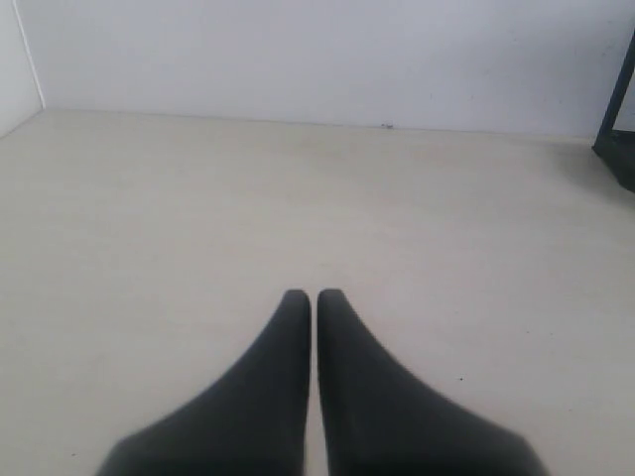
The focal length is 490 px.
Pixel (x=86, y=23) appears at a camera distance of 66.1 centimetres.
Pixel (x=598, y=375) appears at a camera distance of 33.2 centimetres.
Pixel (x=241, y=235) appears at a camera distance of 46.6 centimetres.
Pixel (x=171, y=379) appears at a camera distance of 32.8 centimetres.
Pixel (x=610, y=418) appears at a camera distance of 30.4 centimetres.
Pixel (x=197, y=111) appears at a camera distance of 71.6 centimetres.
